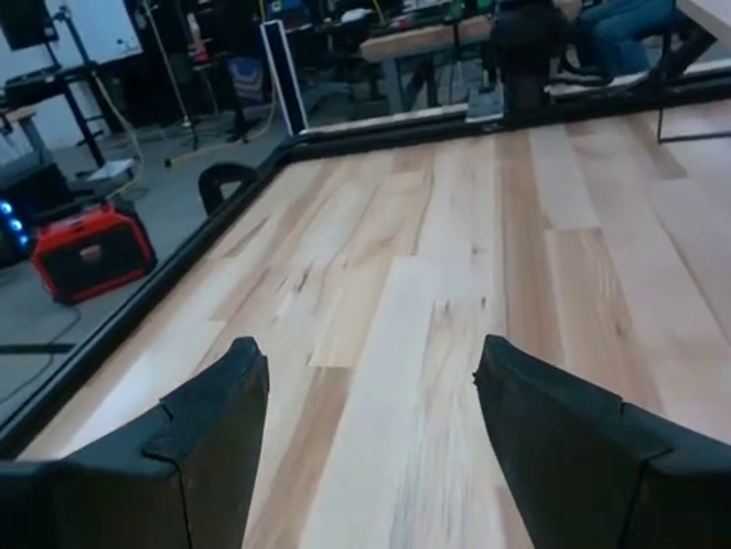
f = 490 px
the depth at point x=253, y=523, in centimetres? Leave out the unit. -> 25.2
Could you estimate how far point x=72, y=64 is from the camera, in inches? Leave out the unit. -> 153.3
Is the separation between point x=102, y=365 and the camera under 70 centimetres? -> yes
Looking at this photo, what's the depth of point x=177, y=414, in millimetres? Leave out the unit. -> 68
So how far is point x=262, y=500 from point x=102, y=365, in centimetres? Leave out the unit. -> 22.6
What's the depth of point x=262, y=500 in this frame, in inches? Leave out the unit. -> 10.3
